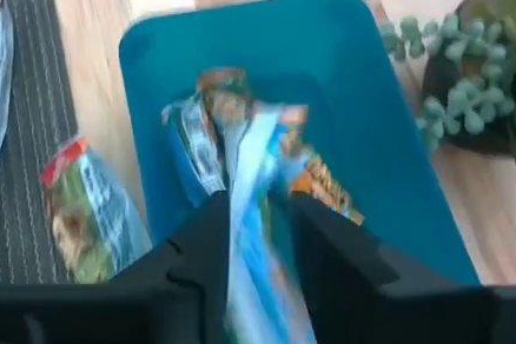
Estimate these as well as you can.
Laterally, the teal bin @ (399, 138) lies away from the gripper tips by 3 inches to the right.
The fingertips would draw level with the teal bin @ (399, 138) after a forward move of 3 inches.
